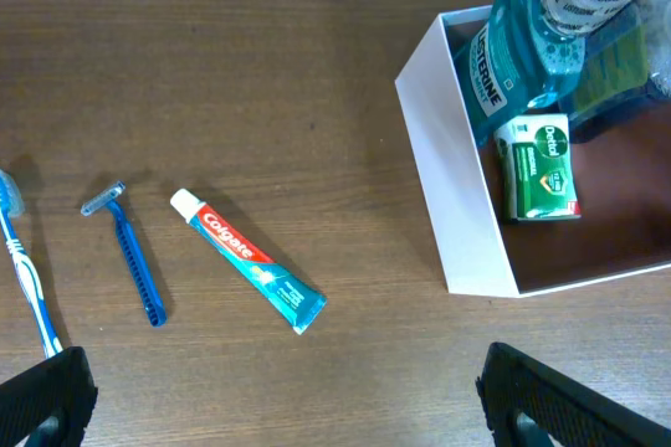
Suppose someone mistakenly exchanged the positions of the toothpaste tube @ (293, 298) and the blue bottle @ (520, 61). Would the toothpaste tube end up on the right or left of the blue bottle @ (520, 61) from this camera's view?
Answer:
Right.
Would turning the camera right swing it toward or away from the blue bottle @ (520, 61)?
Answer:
Toward.
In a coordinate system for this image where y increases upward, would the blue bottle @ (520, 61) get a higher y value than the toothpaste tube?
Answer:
Yes.
